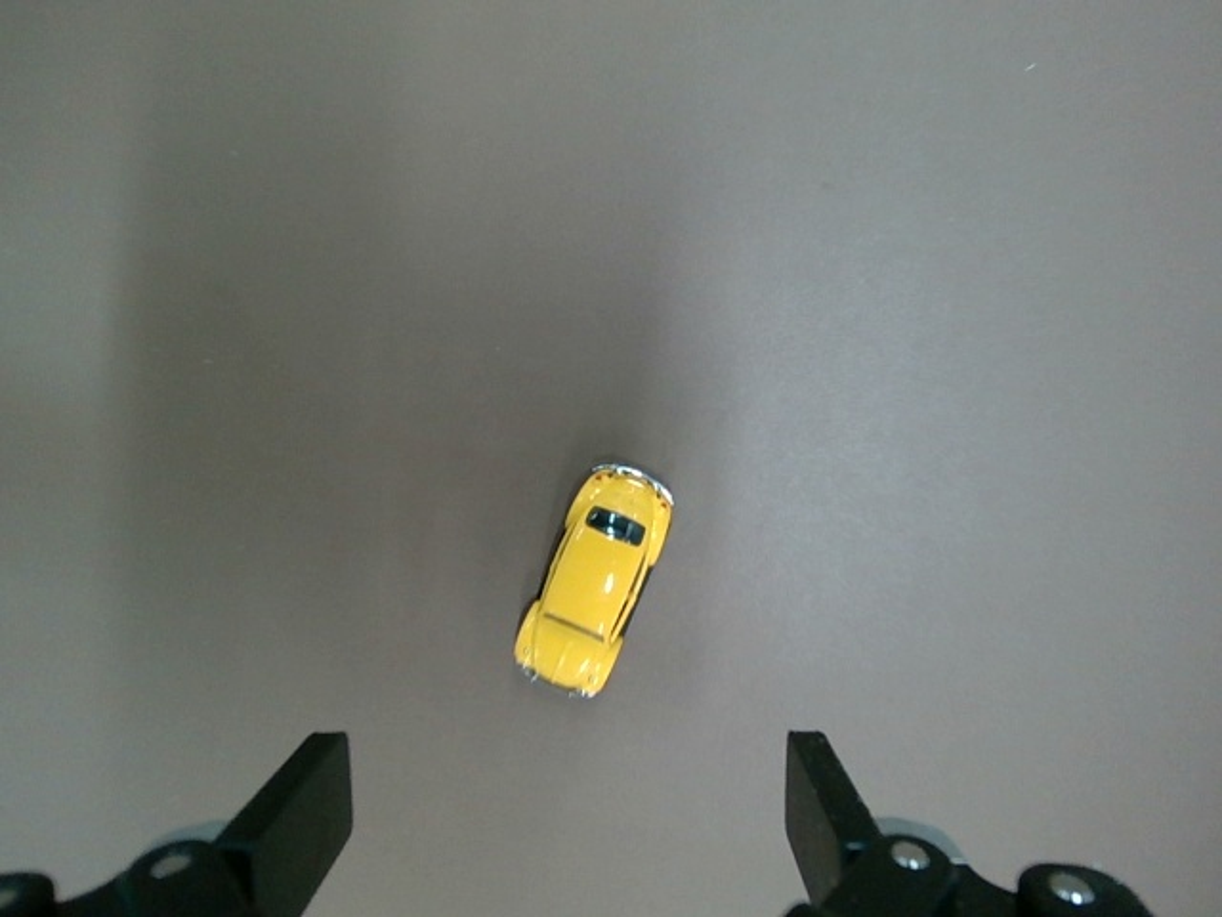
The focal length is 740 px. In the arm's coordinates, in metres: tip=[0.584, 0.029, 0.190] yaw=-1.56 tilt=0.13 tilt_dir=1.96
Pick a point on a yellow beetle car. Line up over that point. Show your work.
Yellow beetle car: at (617, 524)
Where the gripper would land: (636, 561)
Error right in the image ~ -0.009 m
Error up in the image ~ 0.015 m
Image right, in the arm's axes = (cos(yaw), sin(yaw)) = (cos(-1.56), sin(-1.56)) = (0.011, -1.000)
Image up, in the arm's axes = (-sin(yaw), cos(yaw)) = (1.000, 0.011)
Move = error right * image right + error up * image up = -0.009 * (0.011, -1.000) + 0.015 * (1.000, 0.011) = (0.015, 0.009) m
Goal = tip + move = (0.584, 0.029) + (0.015, 0.009) = (0.599, 0.038) m
Distance to move = sqrt(0.015**2 + 0.009**2) = 0.017 m
Lined up before moving (within 0.02 m)? 0.017 < 0.02, so yes
